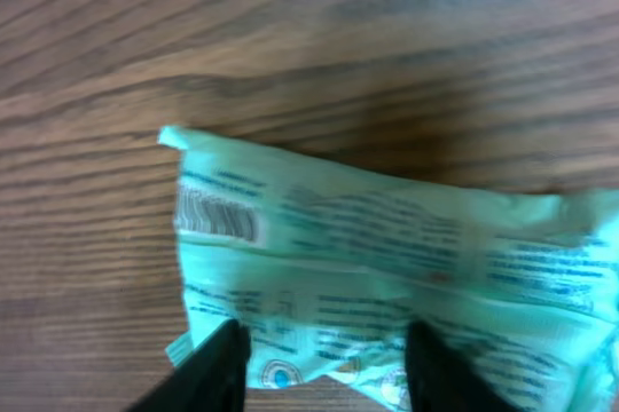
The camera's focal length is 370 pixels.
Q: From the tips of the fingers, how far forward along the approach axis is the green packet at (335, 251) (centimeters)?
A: The along-axis distance from the fingertips to the green packet at (335, 251) works out to 2.0 cm.
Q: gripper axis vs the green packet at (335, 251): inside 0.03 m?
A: yes
